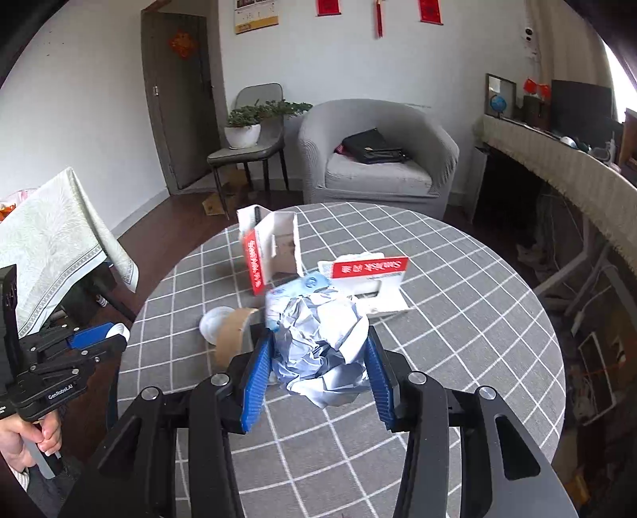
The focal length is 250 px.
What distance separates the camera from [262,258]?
0.247 meters

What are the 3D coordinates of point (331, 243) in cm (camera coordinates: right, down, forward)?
(1.7, -3.3, 32.0)

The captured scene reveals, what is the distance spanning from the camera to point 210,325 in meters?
0.219

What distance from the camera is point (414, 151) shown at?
1090 mm

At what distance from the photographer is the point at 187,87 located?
1.757 meters

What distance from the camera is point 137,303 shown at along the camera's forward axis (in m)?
0.973

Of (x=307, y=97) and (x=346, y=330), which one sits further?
(x=307, y=97)

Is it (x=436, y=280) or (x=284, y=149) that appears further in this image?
(x=284, y=149)

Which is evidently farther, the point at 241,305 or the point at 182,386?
the point at 241,305

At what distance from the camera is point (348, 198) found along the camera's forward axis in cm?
104.7

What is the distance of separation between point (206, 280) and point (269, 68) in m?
1.647

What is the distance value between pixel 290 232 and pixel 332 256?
0.237 feet

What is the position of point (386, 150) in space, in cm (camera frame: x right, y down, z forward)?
(34.3, -59.4, 108.9)

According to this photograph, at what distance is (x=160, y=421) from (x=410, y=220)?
38.3 cm

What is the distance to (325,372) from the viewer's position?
10.3cm

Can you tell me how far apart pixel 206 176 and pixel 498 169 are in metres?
2.675

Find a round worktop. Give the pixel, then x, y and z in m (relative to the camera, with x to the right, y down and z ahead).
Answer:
[458, 319], at (0.141, 0.051, 0.213)

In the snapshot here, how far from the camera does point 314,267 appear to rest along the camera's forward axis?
28.4cm
